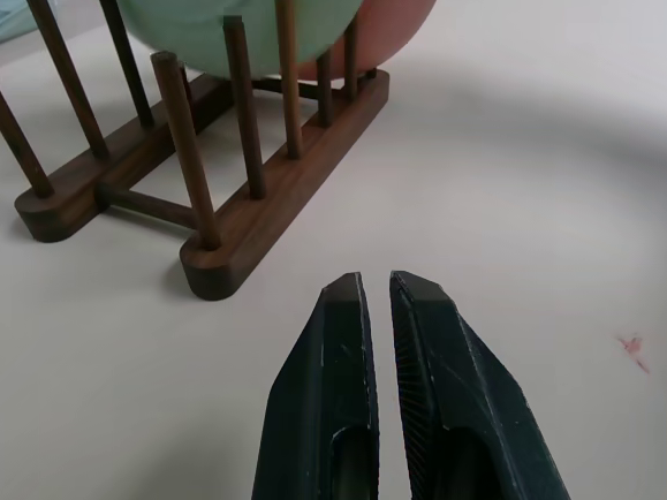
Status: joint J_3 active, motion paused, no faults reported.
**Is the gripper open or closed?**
Nearly closed

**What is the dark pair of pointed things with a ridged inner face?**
They are the two fingers of the gripper.

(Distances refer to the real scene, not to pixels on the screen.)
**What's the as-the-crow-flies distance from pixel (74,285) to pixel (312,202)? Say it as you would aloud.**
five inches

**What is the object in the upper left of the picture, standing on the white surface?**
A wooden dish rack

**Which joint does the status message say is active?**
J_3

